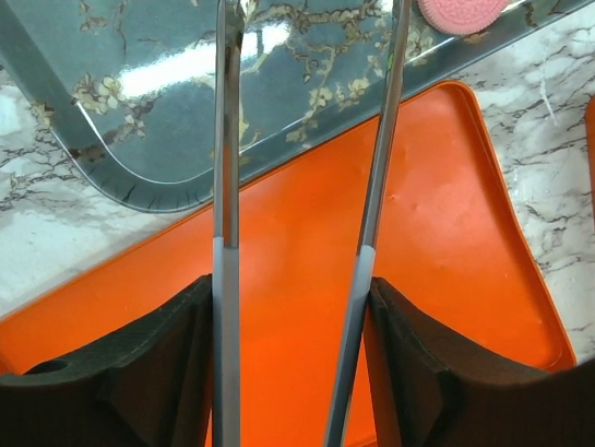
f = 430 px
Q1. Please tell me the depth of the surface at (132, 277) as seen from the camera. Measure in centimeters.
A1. 25.3 cm

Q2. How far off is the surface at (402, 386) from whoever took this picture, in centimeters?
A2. 8.5 cm

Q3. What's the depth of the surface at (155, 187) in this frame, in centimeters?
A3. 22.9 cm

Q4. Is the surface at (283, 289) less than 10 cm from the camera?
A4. No

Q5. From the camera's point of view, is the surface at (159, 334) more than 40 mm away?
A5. Yes

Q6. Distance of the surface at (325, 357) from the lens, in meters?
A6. 0.270 m

